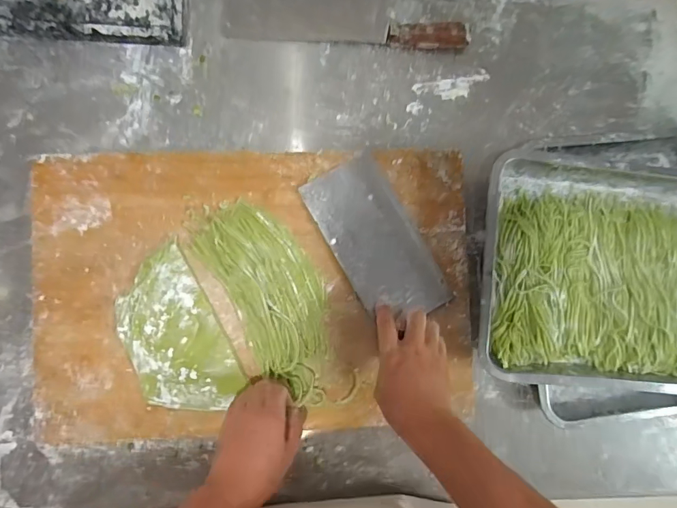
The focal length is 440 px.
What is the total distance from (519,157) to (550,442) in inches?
15.71

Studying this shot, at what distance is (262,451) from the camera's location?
46.3 cm

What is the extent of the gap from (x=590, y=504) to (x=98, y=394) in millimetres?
1713

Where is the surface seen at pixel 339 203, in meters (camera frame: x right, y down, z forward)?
(0.002, -0.068, 0.602)

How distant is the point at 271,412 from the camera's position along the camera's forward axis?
1.599ft

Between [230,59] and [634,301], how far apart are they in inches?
25.61

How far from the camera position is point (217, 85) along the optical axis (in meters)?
0.641

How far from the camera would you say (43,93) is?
0.637 metres

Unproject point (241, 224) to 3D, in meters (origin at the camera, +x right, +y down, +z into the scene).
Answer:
(-0.128, -0.038, 0.591)

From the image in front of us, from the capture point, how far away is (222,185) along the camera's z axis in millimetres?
603

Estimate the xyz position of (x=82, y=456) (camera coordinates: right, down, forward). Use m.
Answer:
(-0.334, 0.266, 0.585)

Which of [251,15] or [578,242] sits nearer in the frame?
[578,242]

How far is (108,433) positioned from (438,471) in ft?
1.373

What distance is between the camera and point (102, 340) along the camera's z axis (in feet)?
1.880

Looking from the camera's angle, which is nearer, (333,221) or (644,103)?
(333,221)

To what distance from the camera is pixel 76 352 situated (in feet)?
1.876

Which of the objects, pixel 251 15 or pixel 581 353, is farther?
pixel 251 15

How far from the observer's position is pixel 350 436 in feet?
1.968

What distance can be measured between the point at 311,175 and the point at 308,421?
1.084 feet

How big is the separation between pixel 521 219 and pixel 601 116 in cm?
24.5

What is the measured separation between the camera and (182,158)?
0.605m
